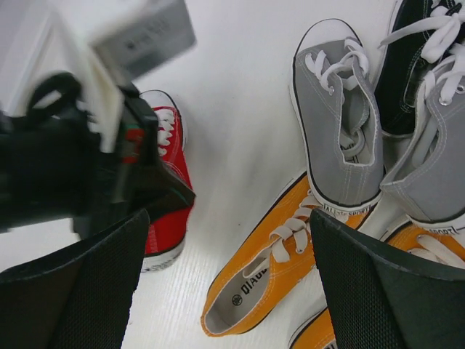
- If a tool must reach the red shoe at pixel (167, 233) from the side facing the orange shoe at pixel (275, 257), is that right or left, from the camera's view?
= right
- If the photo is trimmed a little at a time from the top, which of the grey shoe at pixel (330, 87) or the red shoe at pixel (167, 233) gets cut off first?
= the grey shoe
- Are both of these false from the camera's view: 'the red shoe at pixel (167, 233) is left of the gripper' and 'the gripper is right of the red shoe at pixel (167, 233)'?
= no
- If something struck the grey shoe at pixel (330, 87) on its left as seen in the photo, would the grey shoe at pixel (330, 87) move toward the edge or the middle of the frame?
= the edge
